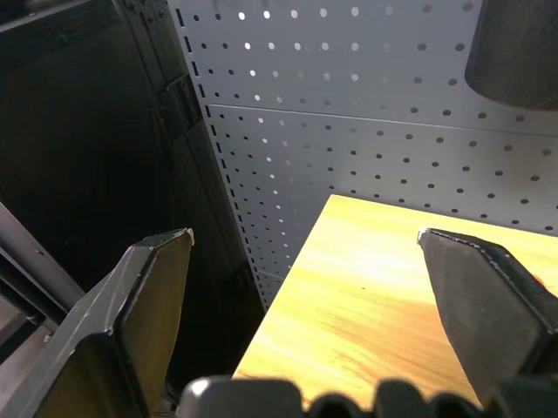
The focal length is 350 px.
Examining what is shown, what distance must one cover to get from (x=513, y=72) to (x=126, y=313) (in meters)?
0.184

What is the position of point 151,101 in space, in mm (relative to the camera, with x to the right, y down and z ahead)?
(-173, -149, 462)

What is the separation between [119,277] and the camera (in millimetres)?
70

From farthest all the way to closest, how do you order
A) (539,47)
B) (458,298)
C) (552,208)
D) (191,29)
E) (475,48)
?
(191,29), (552,208), (475,48), (539,47), (458,298)

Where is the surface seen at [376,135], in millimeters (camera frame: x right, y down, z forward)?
(93, -73, 329)

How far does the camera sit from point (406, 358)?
24.9cm

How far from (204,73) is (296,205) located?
0.652 feet

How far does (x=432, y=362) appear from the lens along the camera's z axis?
0.799 ft

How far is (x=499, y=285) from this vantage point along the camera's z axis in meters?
0.070

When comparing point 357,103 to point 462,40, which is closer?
point 462,40

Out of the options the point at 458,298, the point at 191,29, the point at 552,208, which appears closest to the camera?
the point at 458,298

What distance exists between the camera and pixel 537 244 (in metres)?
0.297

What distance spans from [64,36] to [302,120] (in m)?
0.257

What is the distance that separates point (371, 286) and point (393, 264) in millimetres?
32

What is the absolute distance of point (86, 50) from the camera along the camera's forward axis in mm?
370

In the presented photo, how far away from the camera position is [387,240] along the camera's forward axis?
0.333 metres

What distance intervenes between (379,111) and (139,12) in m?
0.323

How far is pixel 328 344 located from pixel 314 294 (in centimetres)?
4.8

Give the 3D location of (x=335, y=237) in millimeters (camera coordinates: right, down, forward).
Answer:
(57, 27, 351)

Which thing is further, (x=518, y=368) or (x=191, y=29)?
(x=191, y=29)

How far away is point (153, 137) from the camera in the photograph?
47.8 centimetres

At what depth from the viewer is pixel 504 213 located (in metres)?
0.317
